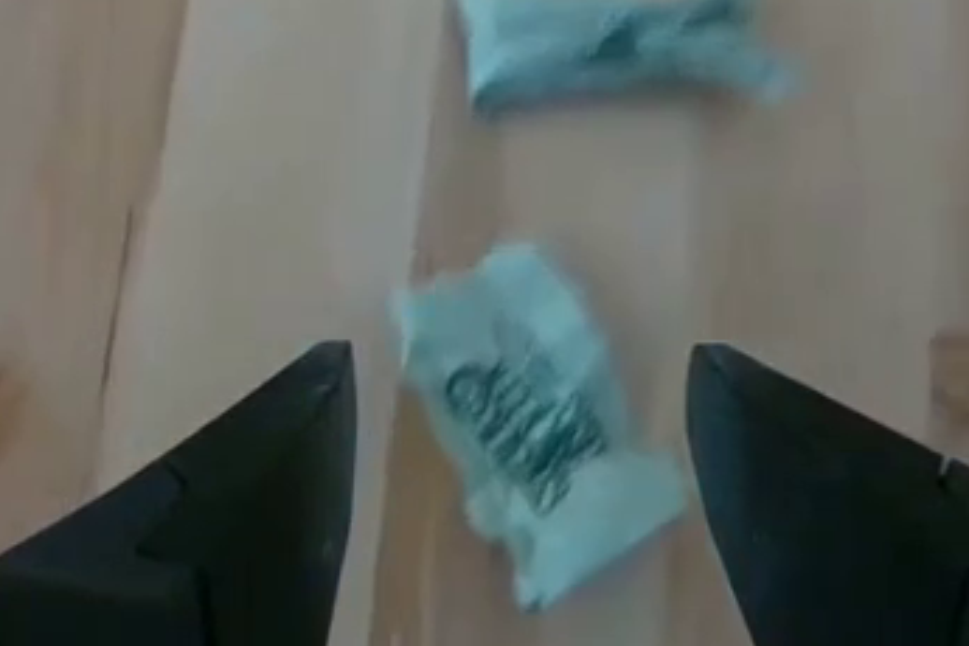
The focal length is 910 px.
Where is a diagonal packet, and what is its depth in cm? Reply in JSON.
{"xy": [526, 414], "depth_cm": 14.0}
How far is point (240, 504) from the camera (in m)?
0.07
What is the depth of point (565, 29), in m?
0.15
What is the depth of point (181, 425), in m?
0.14
